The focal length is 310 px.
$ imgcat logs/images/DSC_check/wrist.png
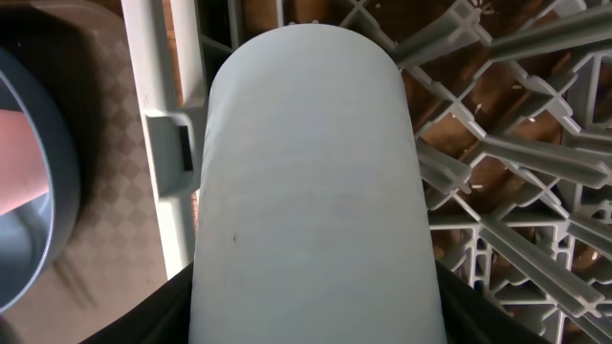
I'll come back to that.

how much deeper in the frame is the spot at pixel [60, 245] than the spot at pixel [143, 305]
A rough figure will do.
Approx. 12 centimetres.
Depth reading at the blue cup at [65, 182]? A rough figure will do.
Approx. 18 centimetres.
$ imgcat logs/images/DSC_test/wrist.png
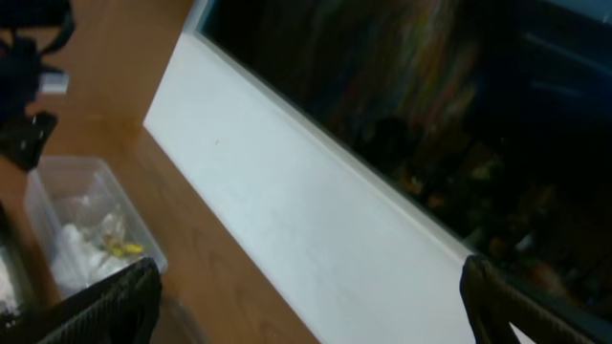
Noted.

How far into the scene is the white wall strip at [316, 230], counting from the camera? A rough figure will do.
Approx. 72 centimetres.
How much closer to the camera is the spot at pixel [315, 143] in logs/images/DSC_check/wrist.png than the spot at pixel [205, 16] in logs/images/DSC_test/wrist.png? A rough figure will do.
92 centimetres.
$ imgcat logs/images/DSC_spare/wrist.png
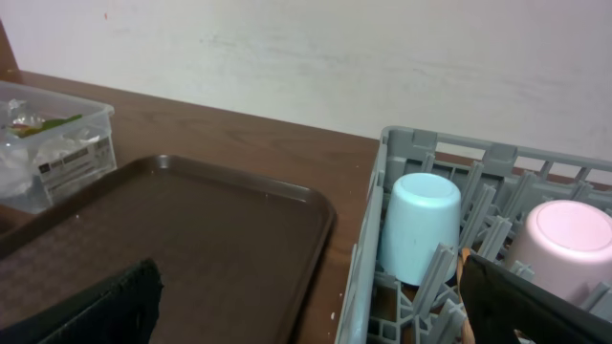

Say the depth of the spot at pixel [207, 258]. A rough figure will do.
Approx. 32 centimetres.
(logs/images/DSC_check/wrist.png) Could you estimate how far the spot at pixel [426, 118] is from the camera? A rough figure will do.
Approx. 19 centimetres.
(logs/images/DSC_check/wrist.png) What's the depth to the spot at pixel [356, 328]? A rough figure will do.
Approx. 6 centimetres.
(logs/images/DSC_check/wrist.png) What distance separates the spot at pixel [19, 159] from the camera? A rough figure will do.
Approx. 17 centimetres.
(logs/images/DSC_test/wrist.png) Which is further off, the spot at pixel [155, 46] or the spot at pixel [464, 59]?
The spot at pixel [155, 46].
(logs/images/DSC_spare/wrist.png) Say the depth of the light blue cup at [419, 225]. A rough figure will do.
Approx. 26 centimetres.
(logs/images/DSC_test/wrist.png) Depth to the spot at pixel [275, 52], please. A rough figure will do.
Approx. 93 centimetres.
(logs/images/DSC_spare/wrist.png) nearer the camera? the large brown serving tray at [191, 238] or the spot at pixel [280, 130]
The large brown serving tray at [191, 238].
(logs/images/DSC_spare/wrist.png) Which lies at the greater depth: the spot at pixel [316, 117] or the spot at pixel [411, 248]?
The spot at pixel [316, 117].
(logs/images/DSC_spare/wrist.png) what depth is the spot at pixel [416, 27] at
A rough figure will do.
Approx. 50 centimetres.
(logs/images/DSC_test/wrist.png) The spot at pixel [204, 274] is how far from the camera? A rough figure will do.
Approx. 70 centimetres.
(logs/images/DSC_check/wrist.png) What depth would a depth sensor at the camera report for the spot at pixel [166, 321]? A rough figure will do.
Approx. 7 centimetres.
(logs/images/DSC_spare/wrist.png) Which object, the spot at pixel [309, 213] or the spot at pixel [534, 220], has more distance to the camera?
The spot at pixel [309, 213].
